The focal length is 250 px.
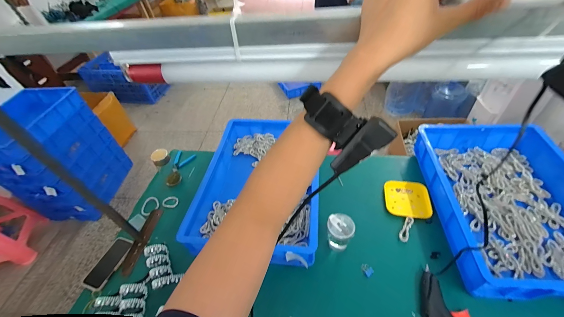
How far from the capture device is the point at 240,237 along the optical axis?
243 mm

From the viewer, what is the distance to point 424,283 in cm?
65.9

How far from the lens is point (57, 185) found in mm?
1473

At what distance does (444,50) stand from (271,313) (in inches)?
26.98

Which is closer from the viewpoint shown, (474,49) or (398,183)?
(474,49)

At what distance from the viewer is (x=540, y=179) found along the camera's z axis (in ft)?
2.59

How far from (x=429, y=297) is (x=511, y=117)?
1.18 metres

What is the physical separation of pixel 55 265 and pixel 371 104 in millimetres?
2551

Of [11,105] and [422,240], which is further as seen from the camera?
[11,105]

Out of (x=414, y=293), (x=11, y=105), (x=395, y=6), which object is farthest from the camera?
(x=11, y=105)

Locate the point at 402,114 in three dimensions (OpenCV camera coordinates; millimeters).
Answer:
(966, -351, 1976)

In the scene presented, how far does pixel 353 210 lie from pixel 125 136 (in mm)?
2269

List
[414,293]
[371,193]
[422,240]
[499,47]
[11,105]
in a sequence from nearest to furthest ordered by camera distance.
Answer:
[499,47], [414,293], [422,240], [371,193], [11,105]

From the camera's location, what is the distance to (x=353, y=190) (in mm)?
886

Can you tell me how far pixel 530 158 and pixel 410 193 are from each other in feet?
1.35

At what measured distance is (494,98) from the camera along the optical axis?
4.416ft

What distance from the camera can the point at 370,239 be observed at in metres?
0.78

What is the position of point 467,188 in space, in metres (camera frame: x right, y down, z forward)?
(0.608, 0.099, 0.809)

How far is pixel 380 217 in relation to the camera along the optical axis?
2.669 feet

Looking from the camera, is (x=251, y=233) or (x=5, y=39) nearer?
(x=251, y=233)

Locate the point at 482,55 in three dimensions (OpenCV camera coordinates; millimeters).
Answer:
(220, -113, 271)

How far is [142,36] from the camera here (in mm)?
284

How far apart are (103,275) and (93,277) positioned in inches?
0.98
